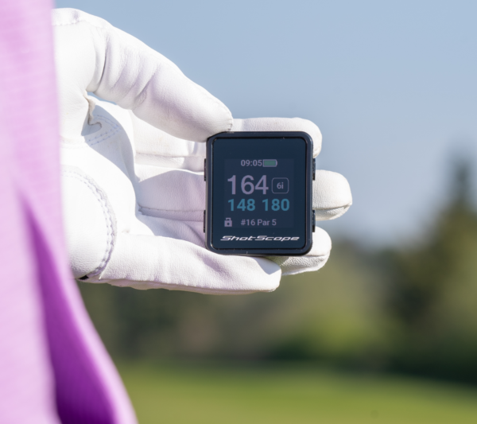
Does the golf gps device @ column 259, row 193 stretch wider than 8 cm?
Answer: Nope.
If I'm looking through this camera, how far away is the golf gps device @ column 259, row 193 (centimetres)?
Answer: 31.8 cm.
